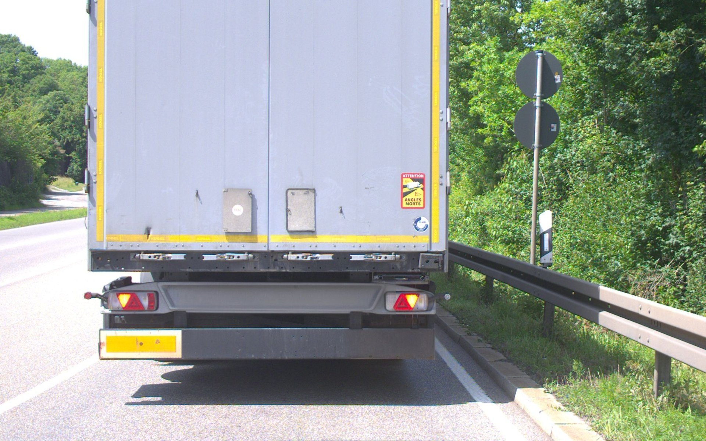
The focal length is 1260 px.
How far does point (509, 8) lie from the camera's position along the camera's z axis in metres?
30.9

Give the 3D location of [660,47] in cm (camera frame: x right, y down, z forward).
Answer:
(381, -206, 1550)

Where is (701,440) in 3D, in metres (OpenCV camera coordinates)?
(1.81, 1.15, 6.48)

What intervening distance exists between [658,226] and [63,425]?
10067 millimetres

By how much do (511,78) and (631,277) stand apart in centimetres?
1051

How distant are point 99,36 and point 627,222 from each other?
1191 centimetres

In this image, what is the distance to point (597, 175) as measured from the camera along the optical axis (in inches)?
851

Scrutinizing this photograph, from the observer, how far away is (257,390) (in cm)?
990

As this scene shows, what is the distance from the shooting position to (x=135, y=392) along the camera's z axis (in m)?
9.59

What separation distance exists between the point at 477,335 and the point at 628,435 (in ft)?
17.9

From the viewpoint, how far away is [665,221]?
1641 cm

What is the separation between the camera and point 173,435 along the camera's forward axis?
8.14 m

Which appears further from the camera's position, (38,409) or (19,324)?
(19,324)

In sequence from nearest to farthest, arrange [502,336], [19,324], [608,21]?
[502,336]
[19,324]
[608,21]

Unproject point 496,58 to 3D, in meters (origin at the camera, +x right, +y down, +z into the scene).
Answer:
(2.98, -3.20, 25.82)

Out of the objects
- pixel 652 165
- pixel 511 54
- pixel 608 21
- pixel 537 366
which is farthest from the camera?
pixel 511 54

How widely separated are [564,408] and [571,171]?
1478 cm

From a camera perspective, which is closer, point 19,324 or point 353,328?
point 353,328

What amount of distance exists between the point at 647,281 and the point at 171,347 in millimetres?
8915

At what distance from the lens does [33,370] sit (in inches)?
428

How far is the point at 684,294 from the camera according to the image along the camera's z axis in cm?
1562

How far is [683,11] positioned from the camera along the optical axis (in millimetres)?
15236

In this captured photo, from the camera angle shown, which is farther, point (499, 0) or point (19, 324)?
point (499, 0)
